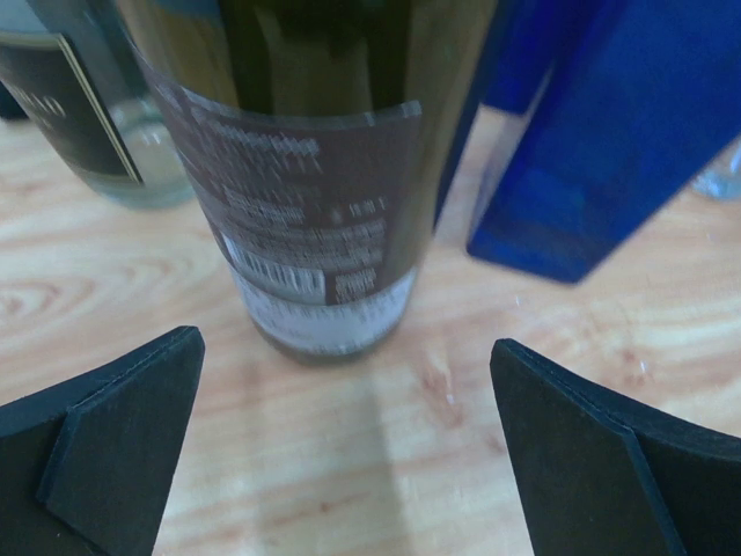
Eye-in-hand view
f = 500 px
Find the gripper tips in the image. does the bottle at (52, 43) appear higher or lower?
higher

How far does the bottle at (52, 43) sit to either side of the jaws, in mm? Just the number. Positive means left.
96

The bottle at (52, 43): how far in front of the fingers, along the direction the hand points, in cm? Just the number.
7.7

